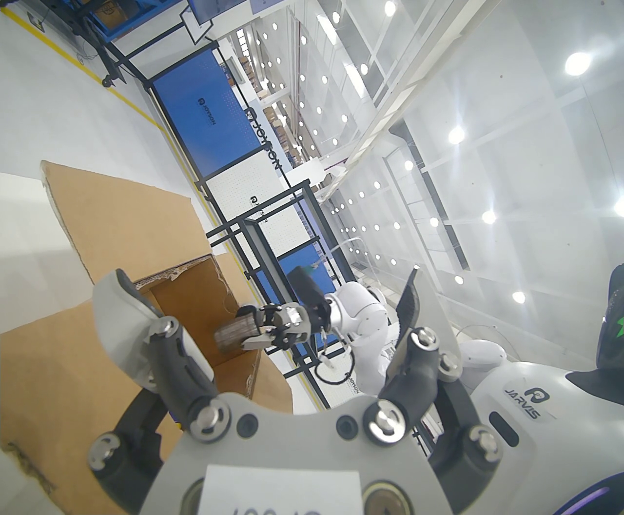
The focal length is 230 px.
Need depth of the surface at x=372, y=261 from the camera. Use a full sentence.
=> The distance from the camera to the surface at x=372, y=261 comes out to 6.94 meters.
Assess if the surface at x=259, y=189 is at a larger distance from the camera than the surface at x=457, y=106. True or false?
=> False
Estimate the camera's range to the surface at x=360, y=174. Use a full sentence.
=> The distance between the lens and the surface at x=360, y=174 is 6.46 meters.
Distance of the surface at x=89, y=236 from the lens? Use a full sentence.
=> The surface at x=89, y=236 is at a depth of 0.20 meters.
